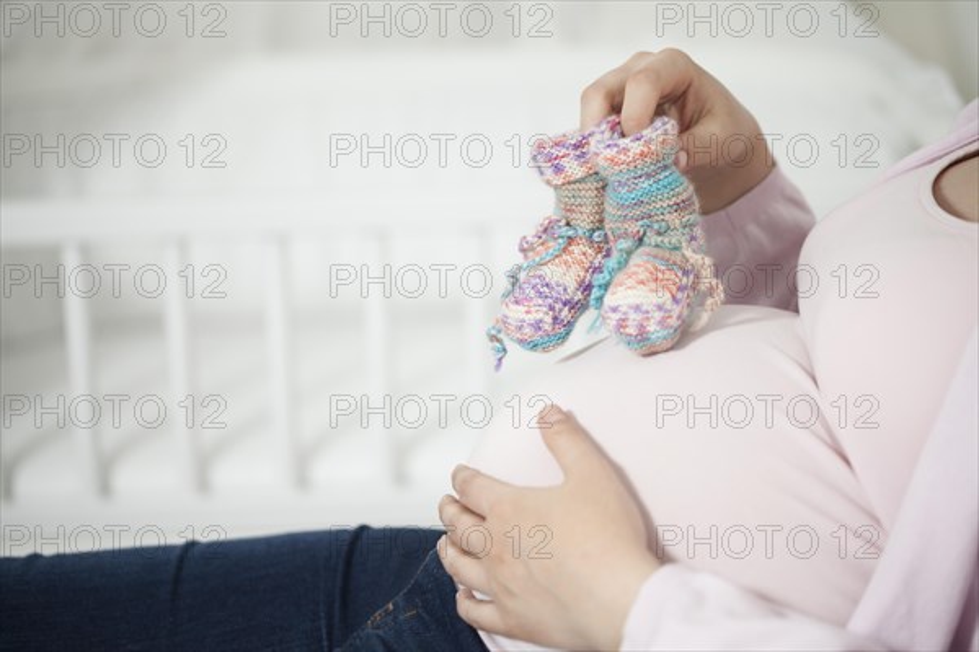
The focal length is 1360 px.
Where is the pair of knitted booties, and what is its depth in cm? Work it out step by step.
Location: (612, 246)
Opposite edges: (553, 348), (658, 119)
Apparent size = √((658 - 553)² + (348 - 119)²) = 252 px
True size ≈ 12.5 cm
Depth = focal length × true size / apparent size = 1360 × 12.5 / 252 = 67.5 cm
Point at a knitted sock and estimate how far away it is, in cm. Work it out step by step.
Location: (557, 251)
Opposite edges: (531, 349), (588, 131)
Apparent size = √((588 - 531)² + (349 - 131)²) = 225 px
True size ≈ 11.5 cm
Depth = focal length × true size / apparent size = 1360 × 11.5 / 225 = 69.5 cm
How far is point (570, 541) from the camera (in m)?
0.632
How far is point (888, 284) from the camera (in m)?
0.662
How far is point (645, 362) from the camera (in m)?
0.703
